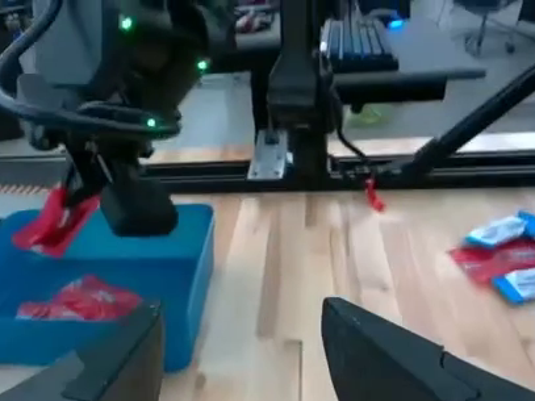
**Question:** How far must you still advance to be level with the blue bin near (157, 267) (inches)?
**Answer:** 14.1 in.

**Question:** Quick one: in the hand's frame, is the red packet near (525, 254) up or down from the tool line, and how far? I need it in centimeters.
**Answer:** You'd move 10.0 cm down.

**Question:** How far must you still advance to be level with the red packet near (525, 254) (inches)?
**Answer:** 11.6 in.

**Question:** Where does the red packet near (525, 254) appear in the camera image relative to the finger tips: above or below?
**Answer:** The red packet near (525, 254) appears above the finger tips in the camera image.

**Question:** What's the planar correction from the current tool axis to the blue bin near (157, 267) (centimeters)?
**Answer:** You'd move 6.8 cm left and 14.3 cm down.

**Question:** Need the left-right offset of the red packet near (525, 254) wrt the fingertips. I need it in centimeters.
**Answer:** Should be 30.6 cm right.

